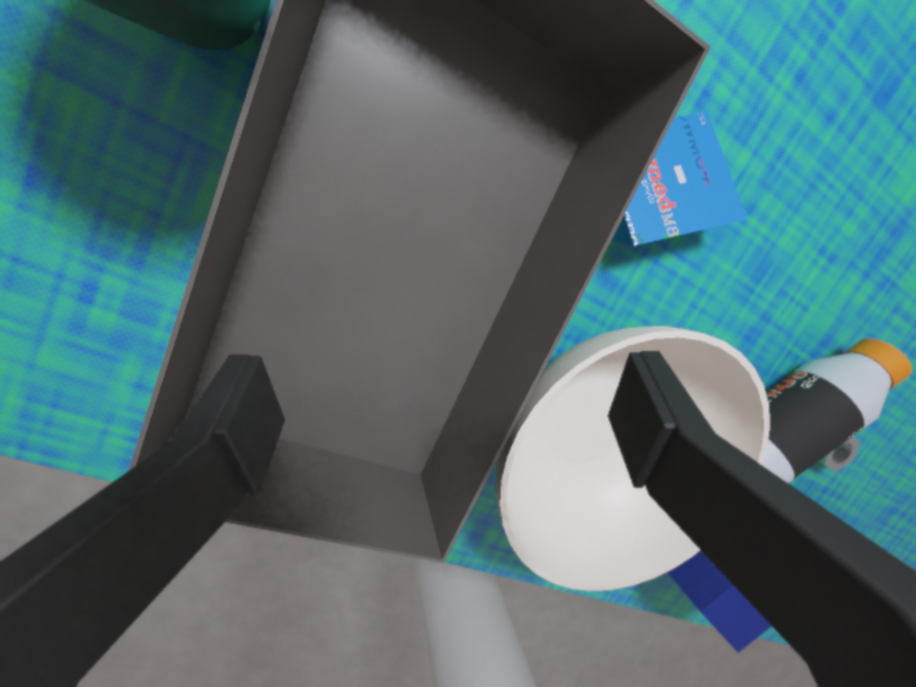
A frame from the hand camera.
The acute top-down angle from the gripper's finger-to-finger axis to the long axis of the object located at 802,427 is 34 degrees.
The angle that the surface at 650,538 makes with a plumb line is 19 degrees.
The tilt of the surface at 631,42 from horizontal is 90 degrees.
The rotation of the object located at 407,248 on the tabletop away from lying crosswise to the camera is 65 degrees.
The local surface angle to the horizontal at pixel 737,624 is 0 degrees.
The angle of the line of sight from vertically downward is 23 degrees.
